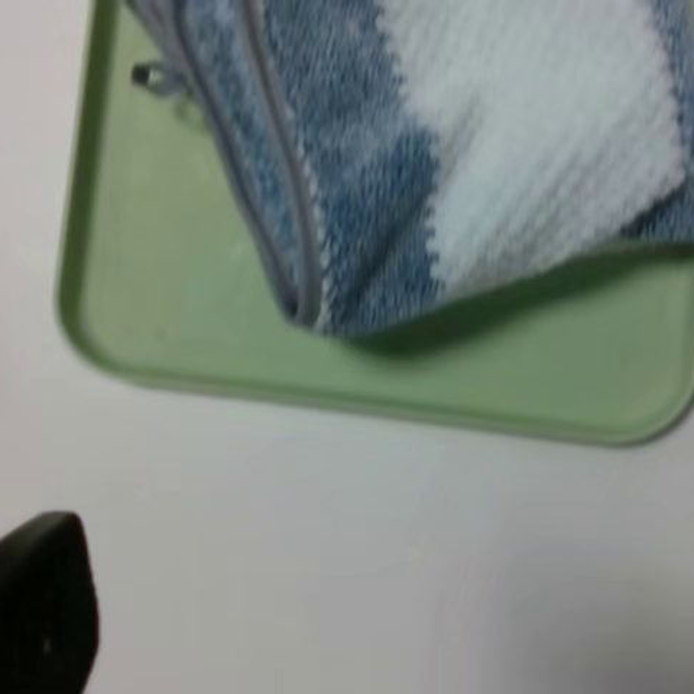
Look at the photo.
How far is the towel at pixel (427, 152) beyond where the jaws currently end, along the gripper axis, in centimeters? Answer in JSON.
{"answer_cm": 20.3}
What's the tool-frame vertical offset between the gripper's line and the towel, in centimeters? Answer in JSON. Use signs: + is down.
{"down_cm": -2.1}
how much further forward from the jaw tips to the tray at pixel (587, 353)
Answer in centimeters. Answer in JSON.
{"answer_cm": 23.6}
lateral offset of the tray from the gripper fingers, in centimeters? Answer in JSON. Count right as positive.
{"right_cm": 6.8}
